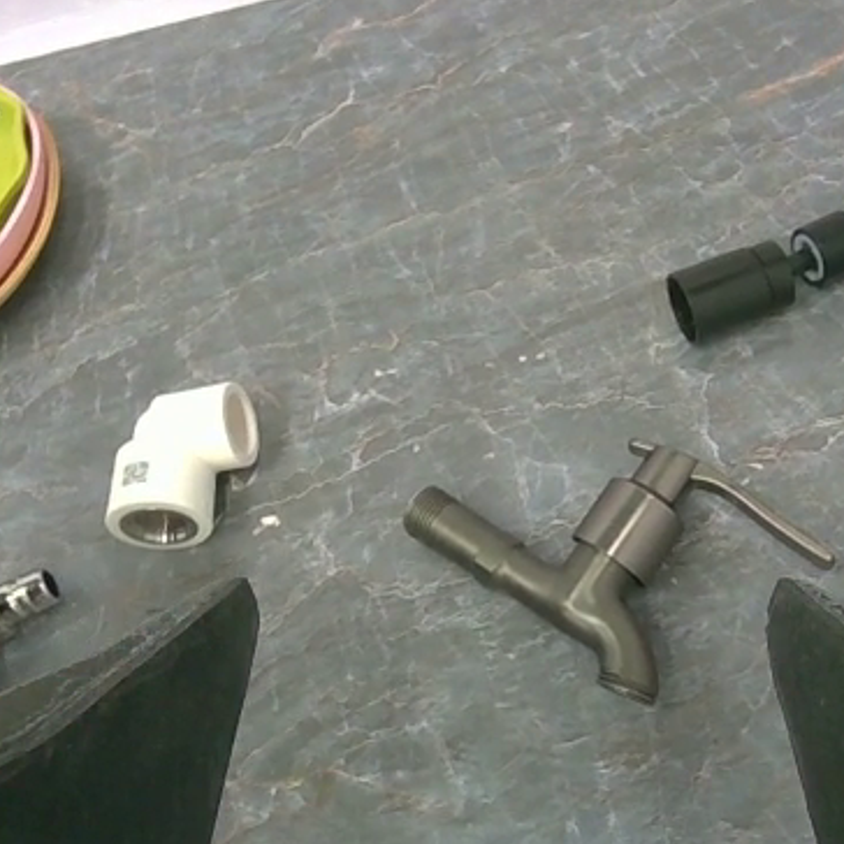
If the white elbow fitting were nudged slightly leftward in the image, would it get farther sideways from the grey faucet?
Yes

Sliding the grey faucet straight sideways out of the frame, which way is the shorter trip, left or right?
Right

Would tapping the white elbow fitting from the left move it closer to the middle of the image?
Yes

